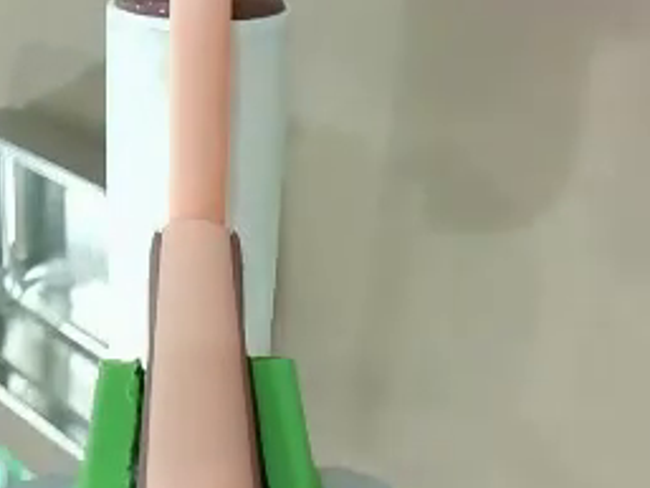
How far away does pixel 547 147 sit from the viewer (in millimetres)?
271

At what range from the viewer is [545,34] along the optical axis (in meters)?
0.26

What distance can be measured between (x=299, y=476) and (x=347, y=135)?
206 millimetres

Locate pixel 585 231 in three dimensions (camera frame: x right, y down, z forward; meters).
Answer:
(0.079, -0.003, 0.271)

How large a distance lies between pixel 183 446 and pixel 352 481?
25 mm

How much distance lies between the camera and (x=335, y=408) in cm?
35.6

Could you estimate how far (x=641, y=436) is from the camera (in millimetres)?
274

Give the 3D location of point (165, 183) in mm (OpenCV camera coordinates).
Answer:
(-33, -13, 190)

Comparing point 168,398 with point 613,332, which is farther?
point 613,332

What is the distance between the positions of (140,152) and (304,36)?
13.9cm

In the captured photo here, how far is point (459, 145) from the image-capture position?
0.29 meters

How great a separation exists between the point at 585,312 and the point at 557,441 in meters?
0.05

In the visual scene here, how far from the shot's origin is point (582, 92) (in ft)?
0.85

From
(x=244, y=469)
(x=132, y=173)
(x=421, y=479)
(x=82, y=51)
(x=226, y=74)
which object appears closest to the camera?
(x=244, y=469)

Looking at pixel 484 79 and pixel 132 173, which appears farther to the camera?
pixel 484 79

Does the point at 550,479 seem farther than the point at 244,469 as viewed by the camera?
Yes

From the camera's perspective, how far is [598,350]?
277 millimetres

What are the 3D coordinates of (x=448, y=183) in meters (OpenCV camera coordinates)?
(0.040, -0.019, 0.297)

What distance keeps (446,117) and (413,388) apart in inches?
3.91

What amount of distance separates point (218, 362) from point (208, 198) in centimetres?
4.4

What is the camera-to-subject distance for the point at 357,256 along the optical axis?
1.078 ft

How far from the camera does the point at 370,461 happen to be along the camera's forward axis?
35.0cm

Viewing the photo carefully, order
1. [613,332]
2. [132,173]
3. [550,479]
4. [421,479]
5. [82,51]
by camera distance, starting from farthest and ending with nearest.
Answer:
[82,51]
[421,479]
[550,479]
[613,332]
[132,173]
